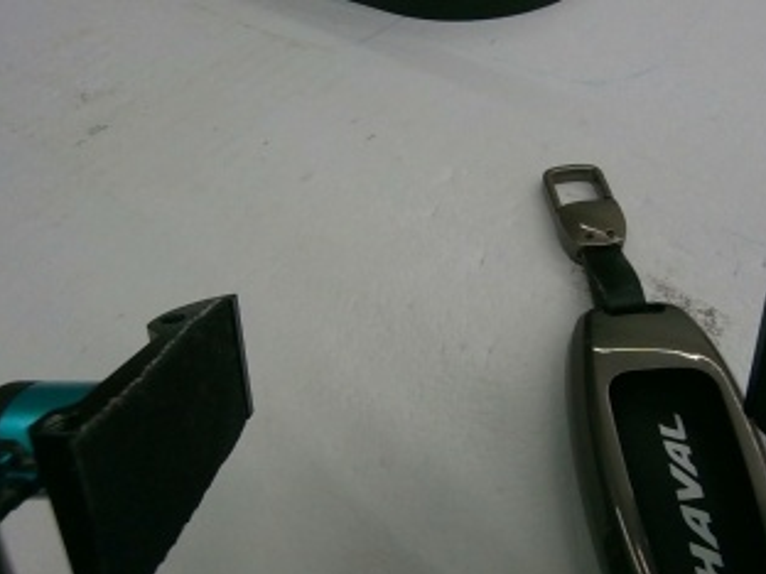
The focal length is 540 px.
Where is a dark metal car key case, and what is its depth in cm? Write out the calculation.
Location: (678, 491)
Edge pixels: (571, 413), (722, 363)
Span in the image = √((722 - 571)² + (413 - 363)²) = 159 px
Actual span ≈ 3.7 cm
Distance from the camera = focal length · actual span / span in the image = 540 · 3.7 / 159 = 12.6 cm
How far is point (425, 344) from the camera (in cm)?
15.6
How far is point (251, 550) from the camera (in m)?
0.125
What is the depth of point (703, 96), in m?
0.218
